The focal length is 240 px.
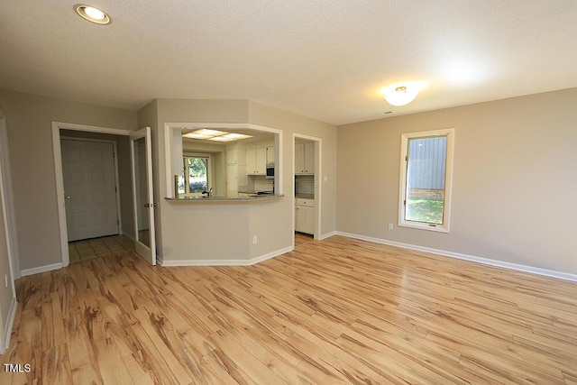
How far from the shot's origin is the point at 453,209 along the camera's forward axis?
3.92 m

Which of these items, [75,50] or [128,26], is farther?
[75,50]

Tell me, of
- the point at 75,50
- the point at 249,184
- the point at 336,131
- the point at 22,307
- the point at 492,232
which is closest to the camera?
the point at 75,50

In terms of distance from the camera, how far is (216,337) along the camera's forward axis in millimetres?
2002

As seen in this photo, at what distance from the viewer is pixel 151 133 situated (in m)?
3.50

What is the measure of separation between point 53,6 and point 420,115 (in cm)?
467

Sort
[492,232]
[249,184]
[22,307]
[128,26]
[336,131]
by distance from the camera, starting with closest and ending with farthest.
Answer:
[128,26]
[22,307]
[492,232]
[336,131]
[249,184]

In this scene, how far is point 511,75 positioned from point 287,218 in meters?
3.41

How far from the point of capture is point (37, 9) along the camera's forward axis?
155 cm

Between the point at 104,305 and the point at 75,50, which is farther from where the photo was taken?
the point at 104,305

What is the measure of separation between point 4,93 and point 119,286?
2.86m

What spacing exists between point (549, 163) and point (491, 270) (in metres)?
1.62

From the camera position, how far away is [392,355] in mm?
1812

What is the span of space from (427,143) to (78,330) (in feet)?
17.2

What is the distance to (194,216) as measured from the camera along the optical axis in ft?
11.5

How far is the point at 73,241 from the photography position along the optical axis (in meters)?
4.87

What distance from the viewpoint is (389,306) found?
8.16 ft

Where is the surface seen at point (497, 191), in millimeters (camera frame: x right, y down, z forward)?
(3112, -13, 3529)

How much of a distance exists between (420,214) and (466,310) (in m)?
2.16

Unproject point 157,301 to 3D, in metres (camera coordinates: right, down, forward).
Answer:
(-1.41, 1.17, 2.54)

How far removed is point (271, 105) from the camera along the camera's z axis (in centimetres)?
372

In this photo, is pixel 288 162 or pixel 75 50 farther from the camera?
pixel 288 162

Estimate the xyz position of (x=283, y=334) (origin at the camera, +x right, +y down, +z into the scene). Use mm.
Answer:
(-43, 1230, 2057)
